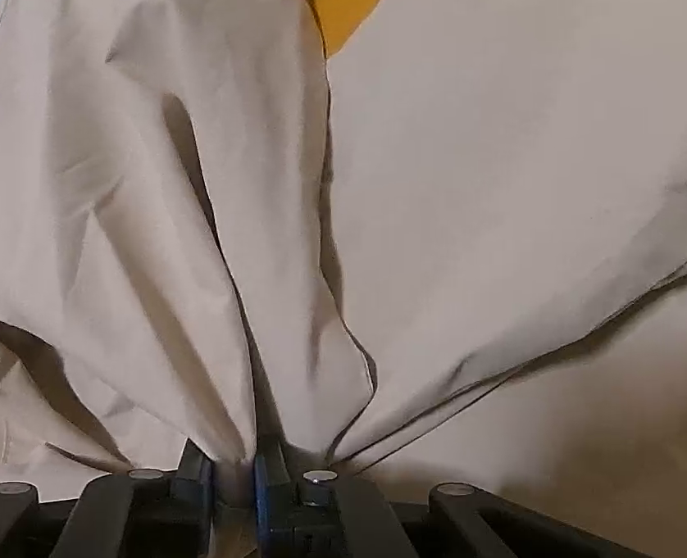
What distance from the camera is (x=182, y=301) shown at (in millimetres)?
145

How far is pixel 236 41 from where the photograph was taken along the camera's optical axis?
0.541 feet

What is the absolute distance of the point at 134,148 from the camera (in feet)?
0.52

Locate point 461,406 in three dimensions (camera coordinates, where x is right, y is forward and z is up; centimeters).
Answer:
(3.1, 15.5, -3.2)

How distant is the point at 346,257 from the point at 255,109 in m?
0.05

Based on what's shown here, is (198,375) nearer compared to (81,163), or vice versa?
(198,375)

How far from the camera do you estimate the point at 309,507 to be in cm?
9.6

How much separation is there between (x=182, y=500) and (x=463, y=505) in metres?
0.05

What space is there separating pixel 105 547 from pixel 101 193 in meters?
0.11

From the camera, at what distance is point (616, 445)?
140mm

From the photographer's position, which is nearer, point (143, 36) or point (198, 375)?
point (198, 375)

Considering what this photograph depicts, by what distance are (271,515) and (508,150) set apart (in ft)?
0.36

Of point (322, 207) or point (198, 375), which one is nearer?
point (198, 375)

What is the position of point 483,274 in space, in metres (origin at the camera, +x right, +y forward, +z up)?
(0.035, 0.151, 0.001)

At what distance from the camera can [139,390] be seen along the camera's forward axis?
0.14 metres

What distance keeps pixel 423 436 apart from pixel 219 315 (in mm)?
59

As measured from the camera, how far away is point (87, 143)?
0.524 ft

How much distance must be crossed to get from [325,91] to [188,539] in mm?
132

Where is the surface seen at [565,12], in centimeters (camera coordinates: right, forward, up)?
(6.6, 15.6, 7.5)

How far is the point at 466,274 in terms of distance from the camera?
153 mm

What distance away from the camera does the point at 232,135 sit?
0.505 ft
